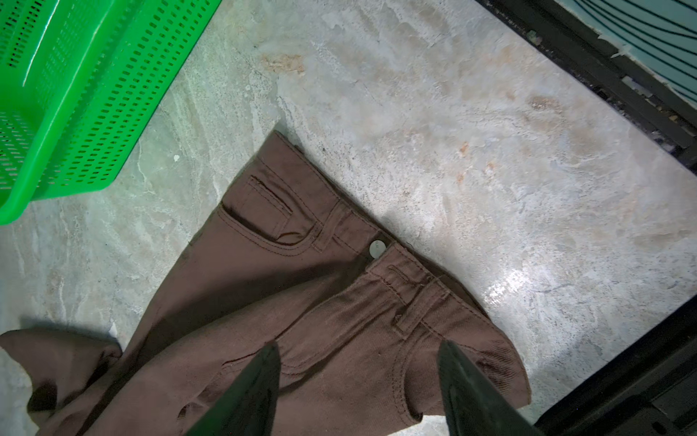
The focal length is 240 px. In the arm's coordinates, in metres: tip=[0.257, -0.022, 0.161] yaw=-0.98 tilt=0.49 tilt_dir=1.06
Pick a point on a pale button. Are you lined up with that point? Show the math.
Pale button: at (378, 247)
Going straight down, the gripper lands at: (388, 270)
Gap right in the picture ≈ -0.011 m
Gap up in the picture ≈ 0.016 m
Picture right, in the arm's axes = (cos(yaw), sin(yaw)) = (cos(-0.98), sin(-0.98)) = (0.557, -0.830)
Picture up, in the arm's axes = (-sin(yaw), cos(yaw)) = (0.830, 0.557)
Move = gap right × picture right + gap up × picture up = -0.011 × (0.557, -0.830) + 0.016 × (0.830, 0.557) = (0.007, 0.018) m
Goal = tip + move = (0.257, -0.022) + (0.007, 0.018) = (0.264, -0.004) m
Length of the move = √(0.007² + 0.018²) = 0.019 m
Lined up (within 0.02 m)? 0.019 < 0.02, so yes
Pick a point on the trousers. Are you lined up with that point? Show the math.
Trousers: at (279, 273)
Going straight down, the gripper lands at: (388, 270)
Gap right in the picture ≈ -0.121 m
Gap up in the picture ≈ -0.015 m
Picture right, in the arm's axes = (cos(yaw), sin(yaw)) = (cos(-0.98), sin(-0.98)) = (0.557, -0.830)
Picture up, in the arm's axes = (-sin(yaw), cos(yaw)) = (0.830, 0.557)
Move = gap right × picture right + gap up × picture up = -0.121 × (0.557, -0.830) + (-0.015) × (0.830, 0.557) = (-0.080, 0.092) m
Goal = tip + move = (0.257, -0.022) + (-0.080, 0.092) = (0.177, 0.070) m
Length of the move = √((-0.080)² + 0.092²) = 0.122 m
Lined up (within 0.02 m)? 0.122 ≥ 0.02, so no
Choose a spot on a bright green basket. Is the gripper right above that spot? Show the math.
Bright green basket: at (93, 58)
Going straight down, the gripper lands at: (388, 270)
Gap right in the picture ≈ -0.231 m
Gap up in the picture ≈ 0.165 m
Picture right, in the arm's axes = (cos(yaw), sin(yaw)) = (cos(-0.98), sin(-0.98)) = (0.557, -0.830)
Picture up, in the arm's axes = (-sin(yaw), cos(yaw)) = (0.830, 0.557)
Move = gap right × picture right + gap up × picture up = -0.231 × (0.557, -0.830) + 0.165 × (0.830, 0.557) = (0.008, 0.284) m
Goal = tip + move = (0.257, -0.022) + (0.008, 0.284) = (0.265, 0.262) m
Length of the move = √(0.008² + 0.284²) = 0.284 m
Lined up (within 0.02 m)? 0.284 ≥ 0.02, so no
